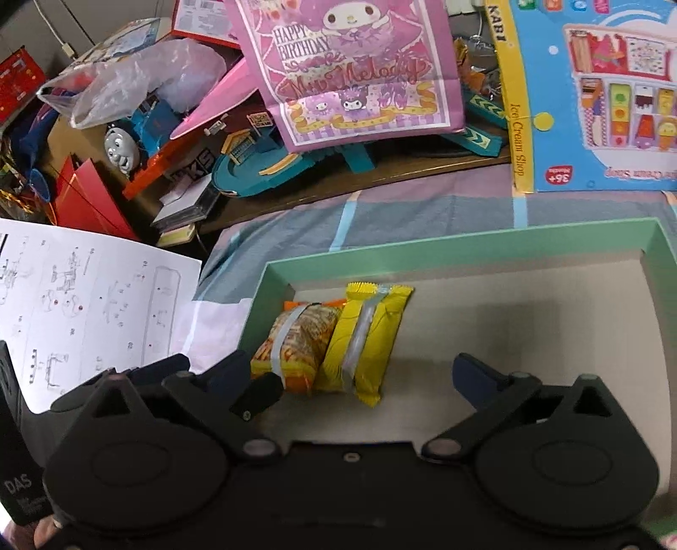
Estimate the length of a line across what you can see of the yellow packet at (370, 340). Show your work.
True size ≈ 5.3 cm
Opposite edges: (334, 330), (392, 347)
Size in pixels = √((392 − 334)² + (347 − 330)²) = 60 px
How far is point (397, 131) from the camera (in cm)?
30.2
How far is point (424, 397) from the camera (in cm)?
23.0
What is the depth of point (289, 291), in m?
0.339
